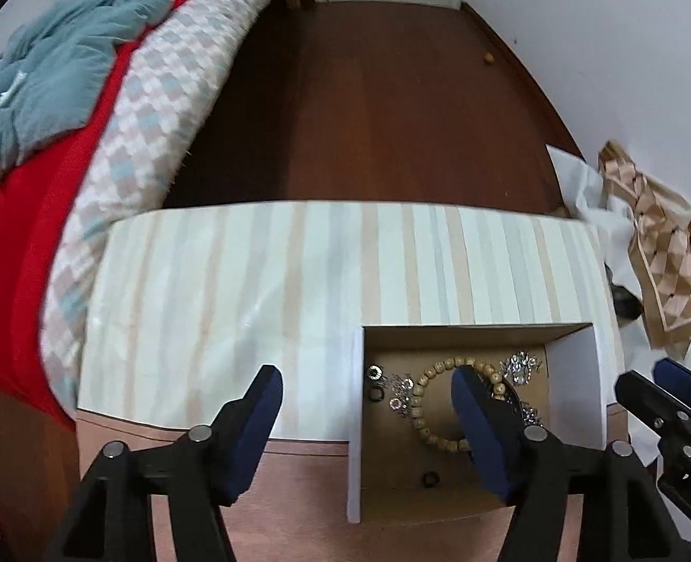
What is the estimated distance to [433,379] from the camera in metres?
0.237

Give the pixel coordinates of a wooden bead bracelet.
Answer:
(427, 390)

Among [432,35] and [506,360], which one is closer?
[506,360]

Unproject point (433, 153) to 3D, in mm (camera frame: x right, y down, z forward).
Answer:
(266, -394, 900)

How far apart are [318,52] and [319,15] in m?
0.510

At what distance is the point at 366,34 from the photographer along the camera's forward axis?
1.206 meters

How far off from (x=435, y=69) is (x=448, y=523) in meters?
1.441

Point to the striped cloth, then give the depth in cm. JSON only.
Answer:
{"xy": [258, 270], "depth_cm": 27.1}

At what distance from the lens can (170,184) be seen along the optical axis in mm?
382

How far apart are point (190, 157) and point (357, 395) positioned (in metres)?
1.004

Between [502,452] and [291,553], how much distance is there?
227mm

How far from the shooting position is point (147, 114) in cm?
34.8

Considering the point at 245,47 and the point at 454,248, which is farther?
the point at 245,47

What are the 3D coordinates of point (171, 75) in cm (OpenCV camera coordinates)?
(-29.0, -33.4, 38.5)

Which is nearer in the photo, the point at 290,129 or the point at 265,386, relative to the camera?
the point at 265,386

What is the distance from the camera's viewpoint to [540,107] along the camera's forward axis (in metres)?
0.993

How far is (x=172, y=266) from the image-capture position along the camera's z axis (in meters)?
0.275

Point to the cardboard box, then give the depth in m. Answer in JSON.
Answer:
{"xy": [573, 380], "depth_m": 0.196}

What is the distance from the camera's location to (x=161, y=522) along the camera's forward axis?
7.31 inches

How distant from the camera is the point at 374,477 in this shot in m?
0.209
